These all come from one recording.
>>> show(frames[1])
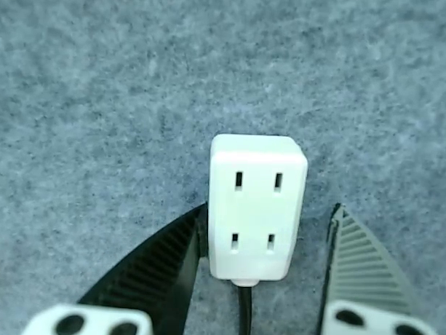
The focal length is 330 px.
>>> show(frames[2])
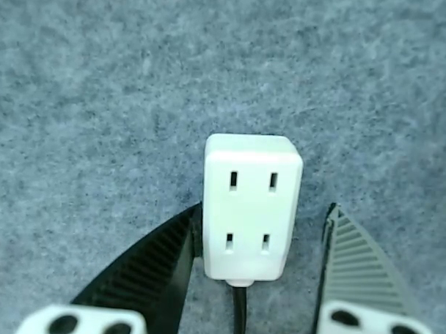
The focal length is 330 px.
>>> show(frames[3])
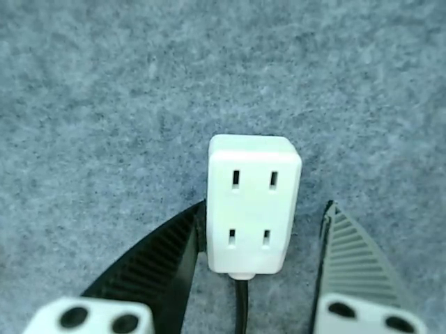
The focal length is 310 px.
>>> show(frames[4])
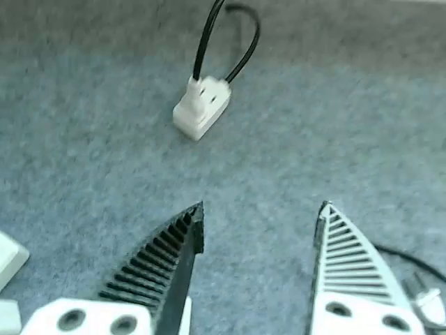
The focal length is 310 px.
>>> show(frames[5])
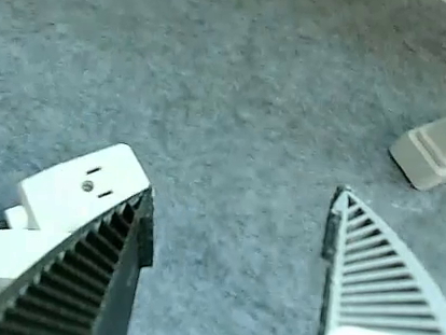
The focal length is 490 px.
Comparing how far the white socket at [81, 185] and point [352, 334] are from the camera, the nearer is point [352, 334].
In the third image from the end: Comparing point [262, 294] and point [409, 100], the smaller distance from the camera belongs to point [409, 100].
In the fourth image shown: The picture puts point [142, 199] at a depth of 248 mm.
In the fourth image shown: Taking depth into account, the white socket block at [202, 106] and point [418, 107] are 237 mm apart.
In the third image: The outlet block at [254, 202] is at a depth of 105 mm.
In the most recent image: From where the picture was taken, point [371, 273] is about 92 mm away.
